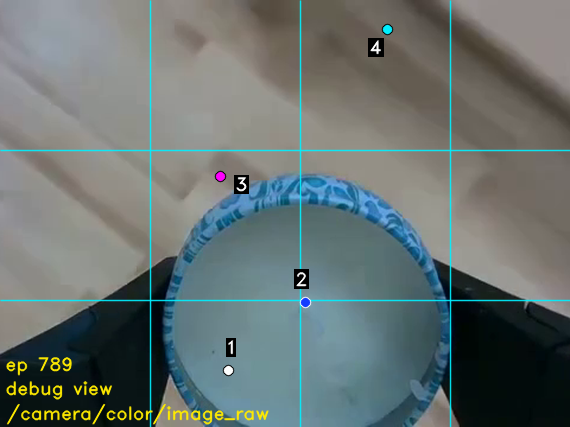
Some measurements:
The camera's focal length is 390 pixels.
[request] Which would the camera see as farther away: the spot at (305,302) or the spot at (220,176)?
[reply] The spot at (220,176), by depth.
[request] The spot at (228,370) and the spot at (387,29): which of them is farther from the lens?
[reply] Probably the spot at (387,29).
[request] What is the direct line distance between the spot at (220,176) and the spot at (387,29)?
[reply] Around 0.127 meters, point to point.
